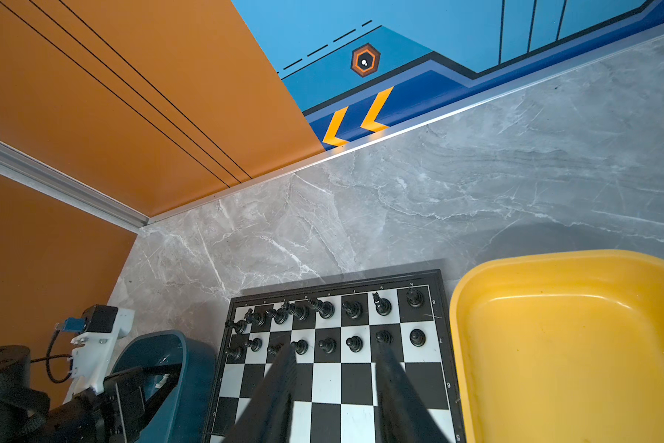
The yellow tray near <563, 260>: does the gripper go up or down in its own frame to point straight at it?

Down.

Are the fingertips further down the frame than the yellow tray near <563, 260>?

Yes.

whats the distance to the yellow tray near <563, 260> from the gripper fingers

0.216 m.

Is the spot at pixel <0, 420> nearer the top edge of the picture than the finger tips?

No.

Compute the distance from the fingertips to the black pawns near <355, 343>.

0.194 m.

